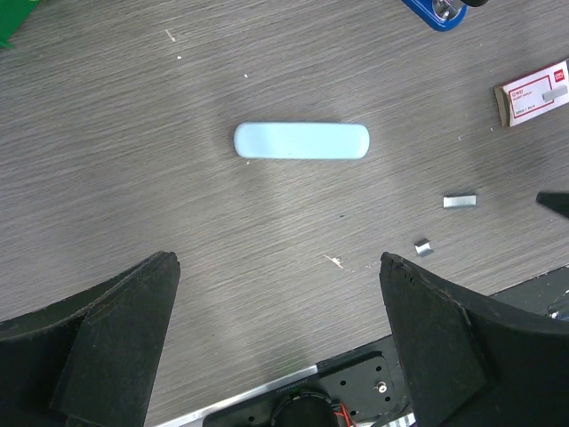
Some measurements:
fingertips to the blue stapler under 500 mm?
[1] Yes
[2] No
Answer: [1]
